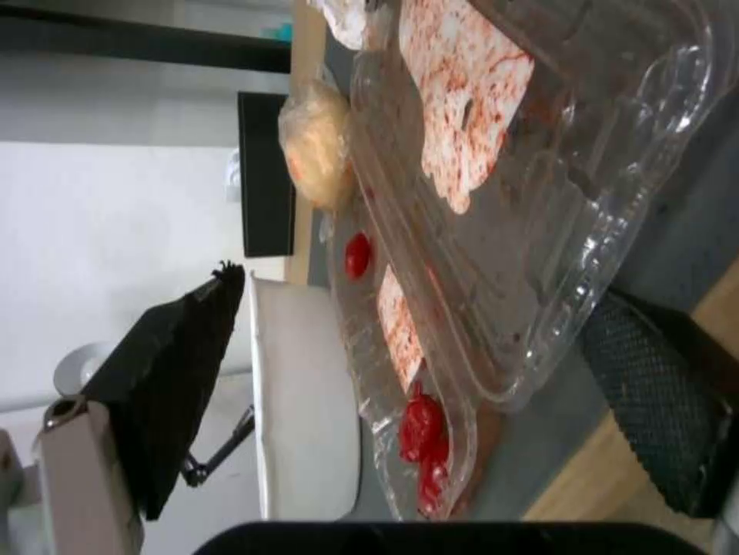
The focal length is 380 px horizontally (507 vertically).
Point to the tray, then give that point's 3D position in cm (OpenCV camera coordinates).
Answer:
(493, 232), at (5.5, -1.4, 16.6)

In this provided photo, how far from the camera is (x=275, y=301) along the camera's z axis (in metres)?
0.38

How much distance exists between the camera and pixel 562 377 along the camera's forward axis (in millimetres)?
139

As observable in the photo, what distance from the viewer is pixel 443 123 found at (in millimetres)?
192

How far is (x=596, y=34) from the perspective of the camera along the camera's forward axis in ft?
0.39

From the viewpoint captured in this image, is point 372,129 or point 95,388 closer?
point 95,388

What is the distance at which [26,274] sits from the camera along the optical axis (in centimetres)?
73.1

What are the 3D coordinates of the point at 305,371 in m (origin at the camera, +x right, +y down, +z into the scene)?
(-0.060, 0.067, 0.345)

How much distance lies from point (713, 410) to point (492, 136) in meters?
0.11

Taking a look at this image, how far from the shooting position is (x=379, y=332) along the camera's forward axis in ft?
0.94

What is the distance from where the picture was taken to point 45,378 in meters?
0.86

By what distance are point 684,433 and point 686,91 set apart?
0.07m

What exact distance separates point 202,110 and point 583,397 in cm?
87.0

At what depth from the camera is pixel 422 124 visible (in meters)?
0.22

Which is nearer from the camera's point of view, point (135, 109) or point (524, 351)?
point (524, 351)

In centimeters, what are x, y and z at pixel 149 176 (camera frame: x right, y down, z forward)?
(-42.5, -14.4, 71.7)

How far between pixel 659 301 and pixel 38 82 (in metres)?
1.01

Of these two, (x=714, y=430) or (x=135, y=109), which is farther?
(x=135, y=109)
